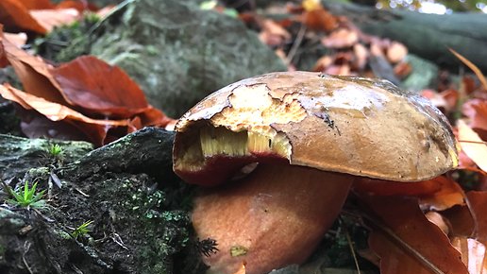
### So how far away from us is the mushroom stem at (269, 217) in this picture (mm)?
about 279 mm

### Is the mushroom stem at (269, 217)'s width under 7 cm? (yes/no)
yes

